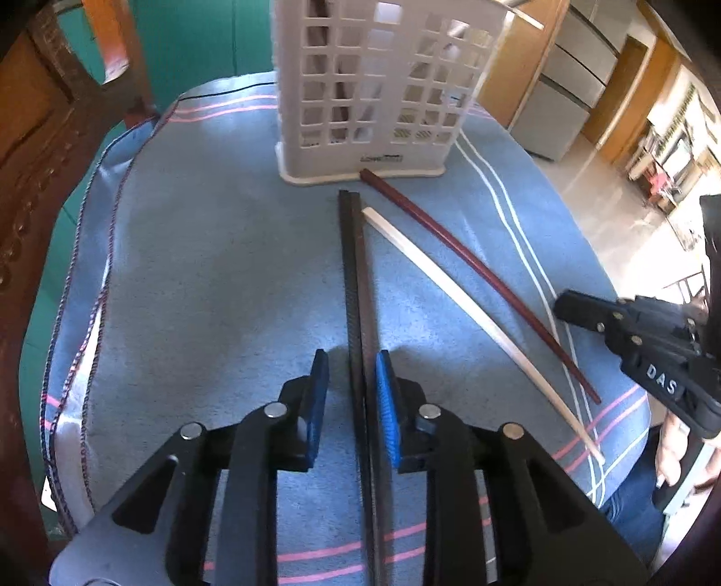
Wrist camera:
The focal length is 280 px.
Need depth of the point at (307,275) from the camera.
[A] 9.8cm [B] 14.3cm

[B]

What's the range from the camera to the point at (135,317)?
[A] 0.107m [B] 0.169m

[A]

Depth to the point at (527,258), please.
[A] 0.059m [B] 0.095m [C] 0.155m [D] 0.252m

[C]

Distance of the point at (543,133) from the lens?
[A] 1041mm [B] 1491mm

[A]

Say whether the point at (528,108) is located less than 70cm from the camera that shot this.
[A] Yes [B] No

[B]

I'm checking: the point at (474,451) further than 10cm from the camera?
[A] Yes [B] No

[B]

